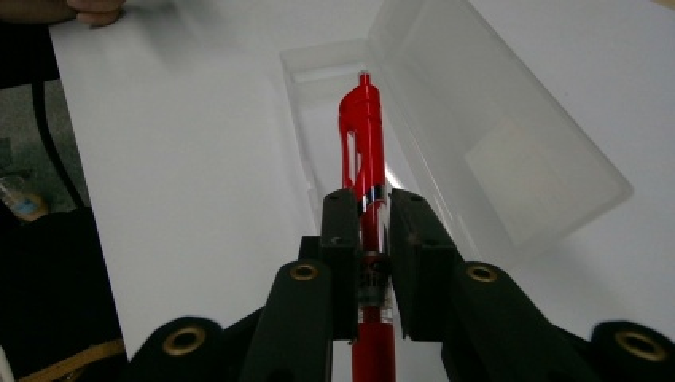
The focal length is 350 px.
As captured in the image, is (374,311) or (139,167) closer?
(374,311)

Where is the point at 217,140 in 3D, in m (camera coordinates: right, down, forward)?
(-0.086, -0.036, 0.249)

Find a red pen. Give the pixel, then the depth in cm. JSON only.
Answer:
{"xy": [362, 150], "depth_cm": 10.5}

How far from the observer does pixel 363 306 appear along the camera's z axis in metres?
0.084

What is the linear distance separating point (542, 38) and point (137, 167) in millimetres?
347

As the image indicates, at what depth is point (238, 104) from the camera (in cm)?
27.0

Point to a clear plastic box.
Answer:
(492,136)

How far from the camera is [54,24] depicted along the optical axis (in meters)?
0.350

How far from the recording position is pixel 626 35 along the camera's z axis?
30.2cm

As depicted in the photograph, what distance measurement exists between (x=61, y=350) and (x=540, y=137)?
13.16 inches

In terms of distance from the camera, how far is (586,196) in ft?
0.414

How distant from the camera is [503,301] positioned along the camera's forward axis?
59mm

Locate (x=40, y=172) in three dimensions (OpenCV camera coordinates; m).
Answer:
(-0.952, -0.058, 1.103)

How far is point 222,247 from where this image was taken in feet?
0.657

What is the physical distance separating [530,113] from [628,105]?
0.168m

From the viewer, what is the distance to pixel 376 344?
0.081m

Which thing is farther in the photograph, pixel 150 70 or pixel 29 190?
pixel 29 190

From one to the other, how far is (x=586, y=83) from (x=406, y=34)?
5.89 inches

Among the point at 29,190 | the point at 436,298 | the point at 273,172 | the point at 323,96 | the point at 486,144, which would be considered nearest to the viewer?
the point at 436,298
